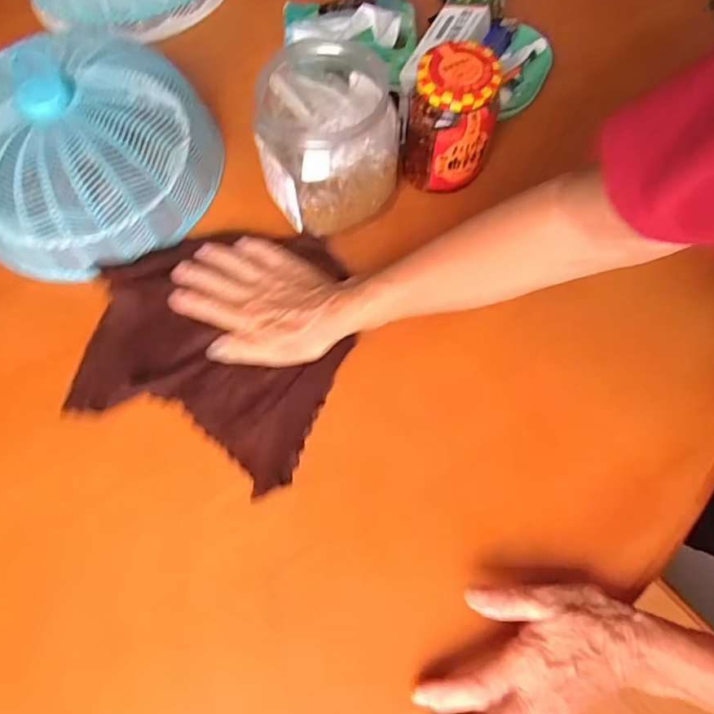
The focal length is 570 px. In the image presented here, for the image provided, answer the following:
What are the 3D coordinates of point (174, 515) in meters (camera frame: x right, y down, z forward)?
(-0.139, 0.118, 0.439)

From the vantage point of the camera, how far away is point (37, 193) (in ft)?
1.459

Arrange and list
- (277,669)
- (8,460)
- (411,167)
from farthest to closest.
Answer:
(411,167) > (8,460) > (277,669)

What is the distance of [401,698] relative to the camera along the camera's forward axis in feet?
1.305

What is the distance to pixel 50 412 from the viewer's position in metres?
0.463

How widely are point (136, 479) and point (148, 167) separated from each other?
0.251m

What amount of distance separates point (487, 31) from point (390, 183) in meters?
0.198

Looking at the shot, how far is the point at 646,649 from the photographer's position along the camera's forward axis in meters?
0.374

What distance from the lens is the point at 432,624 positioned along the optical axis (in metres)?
0.412

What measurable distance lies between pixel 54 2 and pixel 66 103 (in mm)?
229

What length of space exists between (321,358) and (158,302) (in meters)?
0.152

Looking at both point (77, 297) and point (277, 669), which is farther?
point (77, 297)

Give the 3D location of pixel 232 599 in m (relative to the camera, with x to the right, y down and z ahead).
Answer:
(-0.090, 0.171, 0.421)

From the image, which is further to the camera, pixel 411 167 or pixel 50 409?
pixel 411 167

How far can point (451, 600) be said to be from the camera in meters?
0.416

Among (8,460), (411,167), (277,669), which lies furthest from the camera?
(411,167)

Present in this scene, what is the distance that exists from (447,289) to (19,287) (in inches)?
14.66

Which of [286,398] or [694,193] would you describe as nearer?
[694,193]

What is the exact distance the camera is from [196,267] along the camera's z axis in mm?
491

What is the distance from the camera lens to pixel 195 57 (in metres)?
0.582

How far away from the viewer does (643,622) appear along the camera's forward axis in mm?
382

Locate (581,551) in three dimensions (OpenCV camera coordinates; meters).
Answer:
(0.161, 0.138, 0.429)

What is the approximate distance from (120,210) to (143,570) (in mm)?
282
